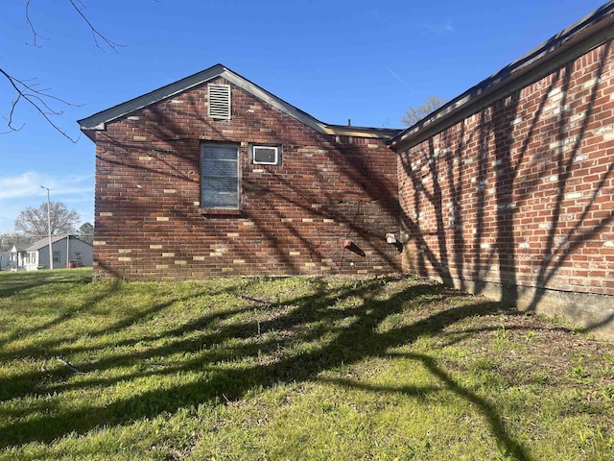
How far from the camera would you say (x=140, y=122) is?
752 centimetres

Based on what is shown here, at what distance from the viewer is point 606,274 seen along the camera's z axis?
392cm

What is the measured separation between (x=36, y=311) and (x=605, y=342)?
721cm

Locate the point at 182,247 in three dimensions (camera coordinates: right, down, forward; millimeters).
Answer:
(-2411, 326, 7438)

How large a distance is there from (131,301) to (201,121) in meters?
3.73

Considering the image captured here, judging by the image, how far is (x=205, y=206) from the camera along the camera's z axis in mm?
7707

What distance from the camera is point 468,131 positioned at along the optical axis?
614 centimetres

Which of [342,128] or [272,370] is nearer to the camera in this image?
[272,370]

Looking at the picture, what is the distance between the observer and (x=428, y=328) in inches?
187

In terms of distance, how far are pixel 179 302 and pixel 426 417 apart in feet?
14.2

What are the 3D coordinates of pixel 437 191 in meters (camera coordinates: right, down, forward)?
(2.37, -0.70, 6.93)

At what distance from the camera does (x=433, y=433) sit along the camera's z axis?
106 inches

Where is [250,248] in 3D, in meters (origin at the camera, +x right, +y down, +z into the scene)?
(-1.13, 0.36, 7.68)

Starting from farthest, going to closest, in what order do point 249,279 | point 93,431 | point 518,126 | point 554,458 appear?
1. point 249,279
2. point 518,126
3. point 93,431
4. point 554,458

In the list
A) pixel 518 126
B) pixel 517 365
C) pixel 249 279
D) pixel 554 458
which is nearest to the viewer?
pixel 554 458

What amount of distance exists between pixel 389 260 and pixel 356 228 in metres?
1.02

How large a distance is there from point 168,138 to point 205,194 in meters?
1.30

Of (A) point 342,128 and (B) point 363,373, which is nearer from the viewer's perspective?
(B) point 363,373

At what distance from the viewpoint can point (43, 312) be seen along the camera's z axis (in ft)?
18.4

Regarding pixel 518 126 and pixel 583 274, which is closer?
pixel 583 274

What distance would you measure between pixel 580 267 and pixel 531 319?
0.85 meters

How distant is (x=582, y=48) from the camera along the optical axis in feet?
13.9

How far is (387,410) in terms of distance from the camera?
307 centimetres
